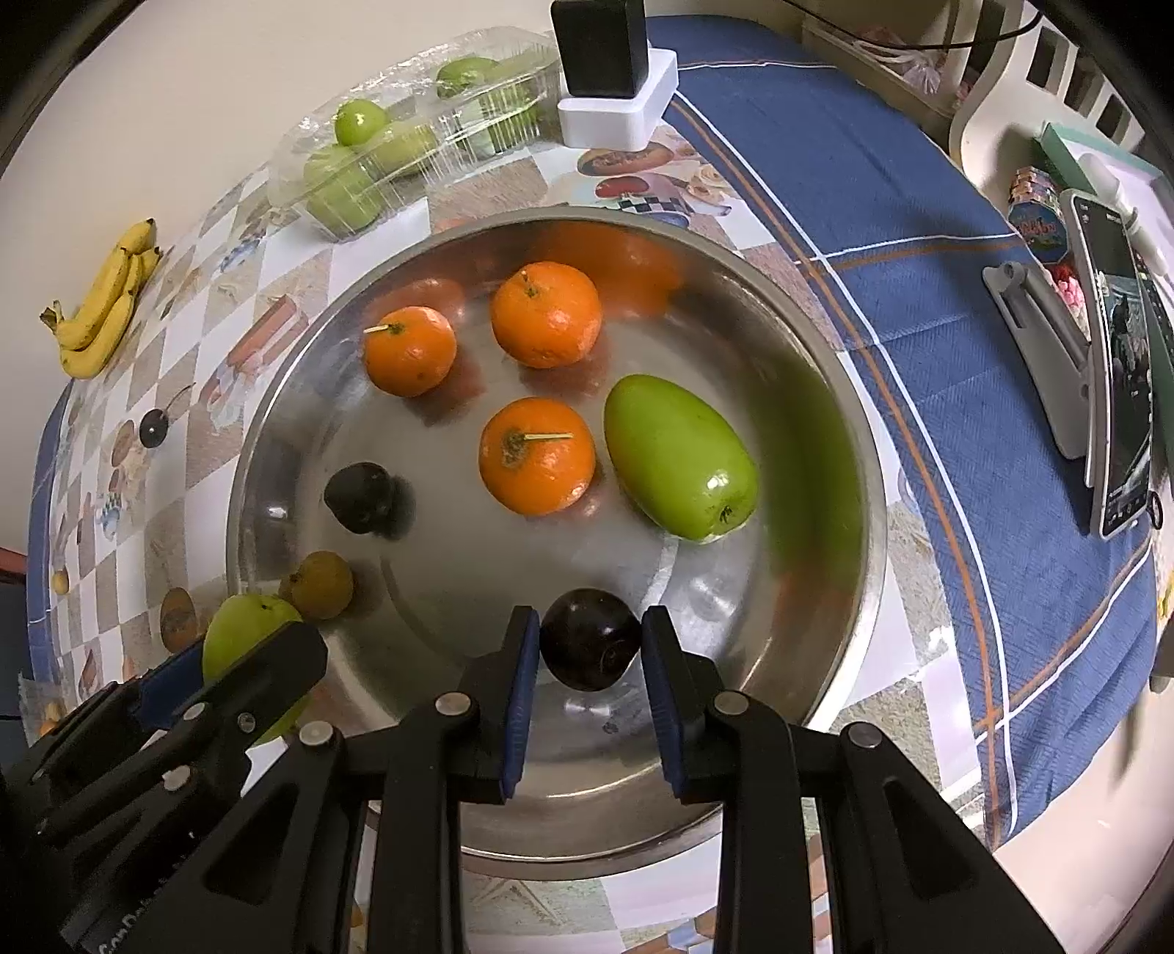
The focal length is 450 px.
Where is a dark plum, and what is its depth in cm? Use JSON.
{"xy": [588, 641], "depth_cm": 11.4}
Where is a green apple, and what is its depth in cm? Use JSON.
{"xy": [679, 459], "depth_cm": 11.9}
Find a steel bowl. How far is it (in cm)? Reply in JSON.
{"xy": [780, 601], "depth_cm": 13.3}
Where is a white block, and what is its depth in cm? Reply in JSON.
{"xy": [593, 124], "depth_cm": 18.0}
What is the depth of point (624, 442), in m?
0.129
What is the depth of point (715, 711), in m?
0.076
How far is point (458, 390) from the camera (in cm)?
17.2
